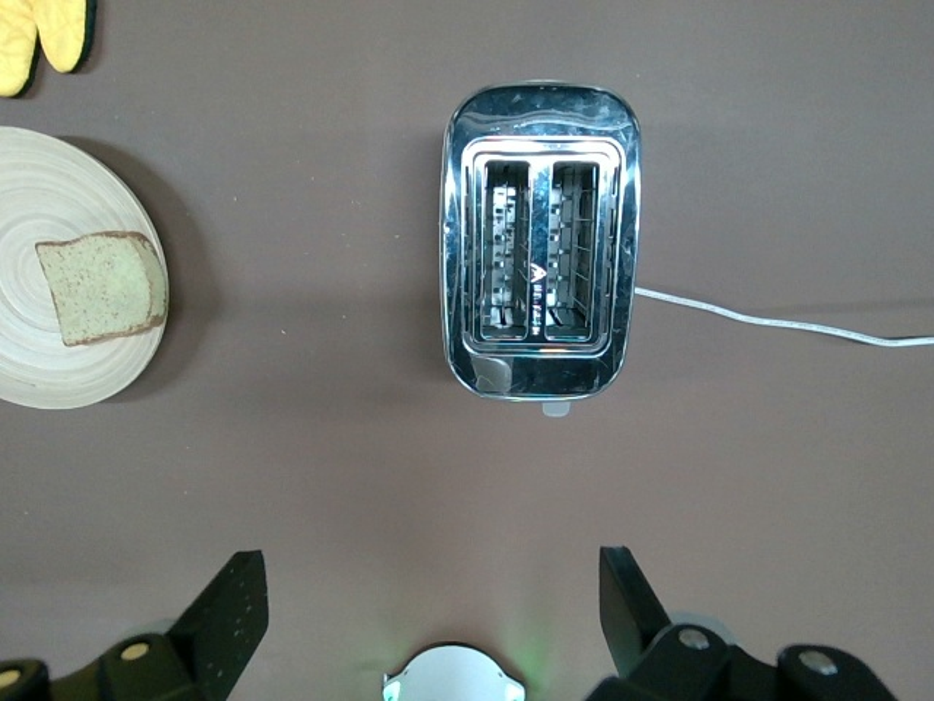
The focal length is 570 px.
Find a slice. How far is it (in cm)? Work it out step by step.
Pixel: (105, 276)
Endpoints: (94, 234), (115, 336)
Apparent size = sqrt((115 - 94)^2 + (336 - 234)^2) = 104 px
True size: about 10.8 cm
Depth = focal length * true size / apparent size = 570 * 10.8 / 104 = 59.2 cm
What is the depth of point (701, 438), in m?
0.661
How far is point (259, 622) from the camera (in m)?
0.146
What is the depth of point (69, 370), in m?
0.642
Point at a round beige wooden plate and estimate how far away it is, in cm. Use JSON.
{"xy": [60, 196], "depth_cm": 60.0}
